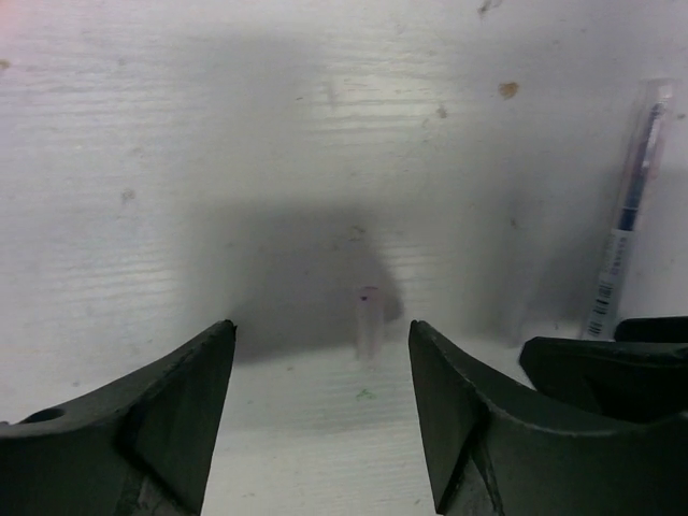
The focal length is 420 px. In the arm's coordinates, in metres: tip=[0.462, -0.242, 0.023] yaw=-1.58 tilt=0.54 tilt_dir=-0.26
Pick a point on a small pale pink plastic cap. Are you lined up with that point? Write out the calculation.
Small pale pink plastic cap: pixel (368, 324)
Where the gripper would land: (325, 320)
Gap right in the picture ≈ 0.016 m
Gap up in the picture ≈ -0.003 m
Picture right, in the arm's axes = (cos(yaw), sin(yaw)) = (cos(-1.58), sin(-1.58)) = (-0.009, -1.000)
Picture up, in the arm's axes = (-sin(yaw), cos(yaw)) = (1.000, -0.009)
Move = gap right × picture right + gap up × picture up = 0.016 × (-0.009, -1.000) + (-0.003) × (1.000, -0.009) = (-0.003, -0.016) m
Goal = tip + move = (0.462, -0.242) + (-0.003, -0.016) = (0.459, -0.258) m
Distance to move = √((-0.003)² + (-0.016)²) = 0.016 m
Lined up (within 0.02 m)? 0.016 < 0.02, so yes
